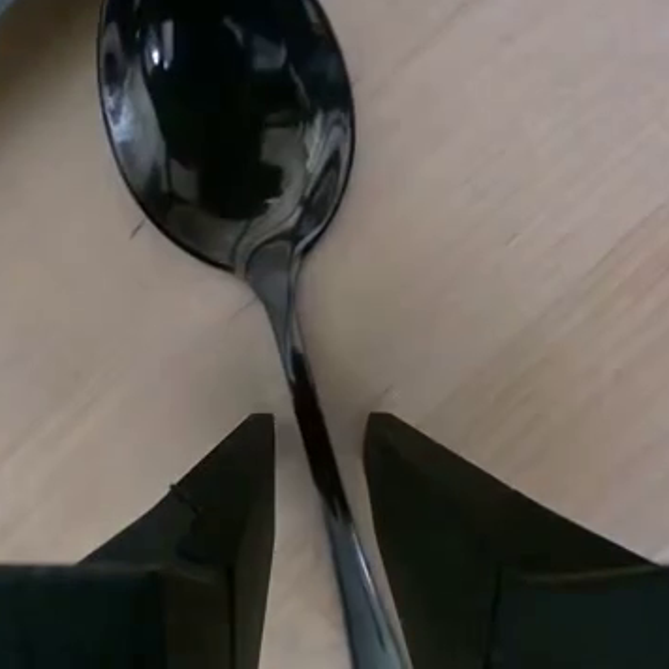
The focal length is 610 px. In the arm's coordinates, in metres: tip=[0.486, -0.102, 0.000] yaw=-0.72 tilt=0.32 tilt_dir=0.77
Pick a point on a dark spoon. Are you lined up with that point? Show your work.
Dark spoon: pixel (228, 132)
Spot straight below the gripper: (309, 440)
Gap right in the image ≈ -0.014 m
Gap up in the image ≈ 0.054 m
Image right, in the arm's axes = (cos(yaw), sin(yaw)) = (cos(-0.72), sin(-0.72)) = (0.752, -0.659)
Image up, in the arm's axes = (-sin(yaw), cos(yaw)) = (0.659, 0.752)
Move = gap right × image right + gap up × image up = -0.014 × (0.752, -0.659) + 0.054 × (0.659, 0.752) = (0.025, 0.050) m
Goal = tip + move = (0.486, -0.102) + (0.025, 0.050) = (0.511, -0.052) m
Length of the move = √(0.025² + 0.050²) = 0.056 m
Lined up (within 0.02 m)? 0.056 ≥ 0.02, so no
